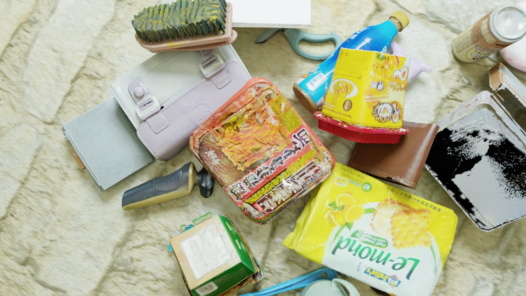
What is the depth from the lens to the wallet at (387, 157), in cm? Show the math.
Edges: (354, 145), (421, 172)
Physical size across the view ≈ 11.2 cm
Size in pixels = sqrt((421 - 354)^2 + (172 - 145)^2) = 72 px
Focal length ≈ 380 px
Depth = focal length * physical size / size in pixels = 380 * 11.2 / 72 = 59.1 cm
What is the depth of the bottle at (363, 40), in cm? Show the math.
Edges: (299, 102), (404, 13)
Physical size across the view ≈ 22.7 cm
Size in pixels = sqrt((404 - 299)^2 + (102 - 13)^2) = 138 px
Depth = focal length * physical size / size in pixels = 380 * 22.7 / 138 = 62.5 cm
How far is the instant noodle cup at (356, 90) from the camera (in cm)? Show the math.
Edges: (314, 113), (403, 112)
Physical size across the view ≈ 13.2 cm
Size in pixels = sqrt((403 - 314)^2 + (113 - 112)^2) = 89 px
Depth = focal length * physical size / size in pixels = 380 * 13.2 / 89 = 56.4 cm
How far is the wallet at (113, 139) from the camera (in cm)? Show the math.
Edges: (86, 111), (127, 177)
Physical size across the view ≈ 12.9 cm
Size in pixels = sqrt((127 - 86)^2 + (177 - 111)^2) = 78 px
Depth = focal length * physical size / size in pixels = 380 * 12.9 / 78 = 62.8 cm
